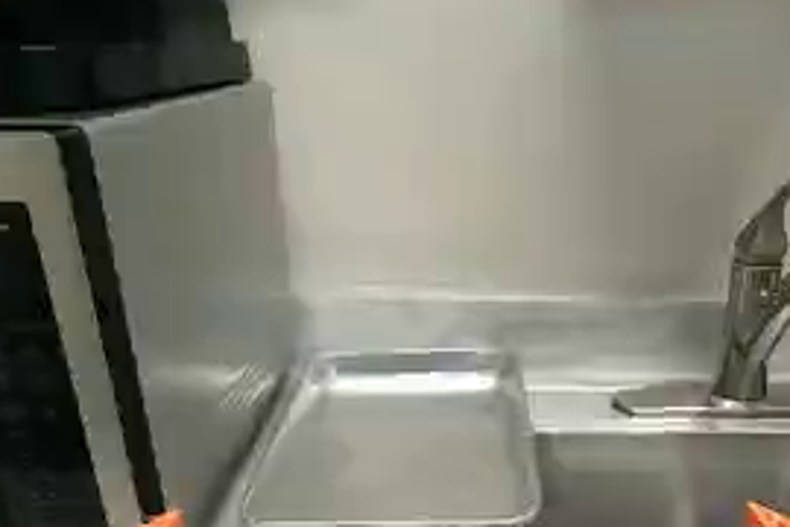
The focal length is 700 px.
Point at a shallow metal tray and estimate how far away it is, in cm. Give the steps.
Pixel: (393, 440)
Endpoints: (267, 443), (531, 443)
Size in the image = 531 - 267 = 264 px
Real size ≈ 24.6 cm
Distance = focal length × real size / size in the image = 700 × 24.6 / 264 = 65.2 cm
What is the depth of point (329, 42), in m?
0.695
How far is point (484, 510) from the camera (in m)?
0.553
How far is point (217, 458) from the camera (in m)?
0.548
